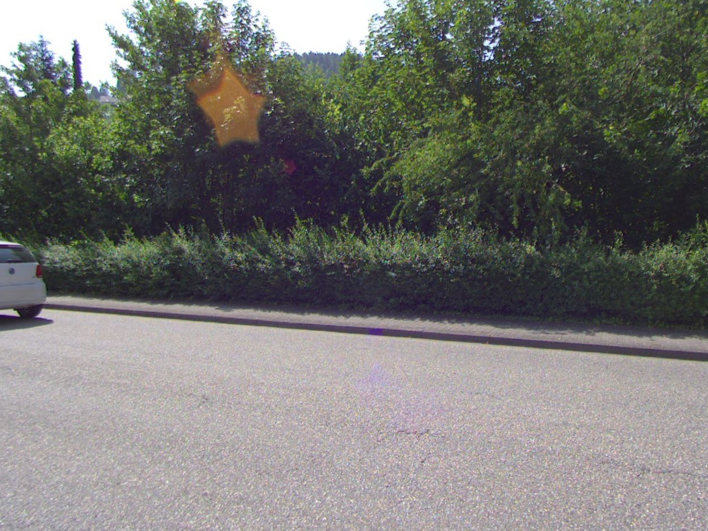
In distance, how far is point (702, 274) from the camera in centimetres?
826

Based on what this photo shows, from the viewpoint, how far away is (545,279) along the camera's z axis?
9.31 meters

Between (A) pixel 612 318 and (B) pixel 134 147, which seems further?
(B) pixel 134 147

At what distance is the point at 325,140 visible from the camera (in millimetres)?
13205

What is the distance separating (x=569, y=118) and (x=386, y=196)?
4864 millimetres

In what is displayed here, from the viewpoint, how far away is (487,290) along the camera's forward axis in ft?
31.8

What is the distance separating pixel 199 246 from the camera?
12.3m

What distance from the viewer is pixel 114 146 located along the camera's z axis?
16.3 meters

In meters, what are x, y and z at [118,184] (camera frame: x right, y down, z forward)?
(-6.40, -2.11, 14.93)

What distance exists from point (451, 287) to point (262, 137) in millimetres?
6443

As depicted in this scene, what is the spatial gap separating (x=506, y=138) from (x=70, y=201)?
40.0 feet

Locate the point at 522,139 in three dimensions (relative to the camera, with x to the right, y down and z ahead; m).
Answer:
(2.95, -2.12, 9.91)

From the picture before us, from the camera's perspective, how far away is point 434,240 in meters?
10.4

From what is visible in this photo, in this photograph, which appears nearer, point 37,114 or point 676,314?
point 676,314

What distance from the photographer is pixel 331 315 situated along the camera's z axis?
31.5 feet

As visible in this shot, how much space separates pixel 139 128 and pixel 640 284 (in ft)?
40.0

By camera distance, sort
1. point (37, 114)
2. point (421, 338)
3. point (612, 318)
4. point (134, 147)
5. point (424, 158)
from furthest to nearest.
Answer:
point (37, 114) > point (134, 147) > point (424, 158) > point (612, 318) > point (421, 338)

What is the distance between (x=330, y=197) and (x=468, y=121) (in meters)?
3.97

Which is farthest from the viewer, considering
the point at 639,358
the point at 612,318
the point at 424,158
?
the point at 424,158

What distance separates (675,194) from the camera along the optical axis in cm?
1089

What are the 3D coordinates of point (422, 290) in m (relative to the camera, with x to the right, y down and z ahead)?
(1.21, 0.42, 10.10)

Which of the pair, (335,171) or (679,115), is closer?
(679,115)

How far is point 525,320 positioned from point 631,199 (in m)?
3.46
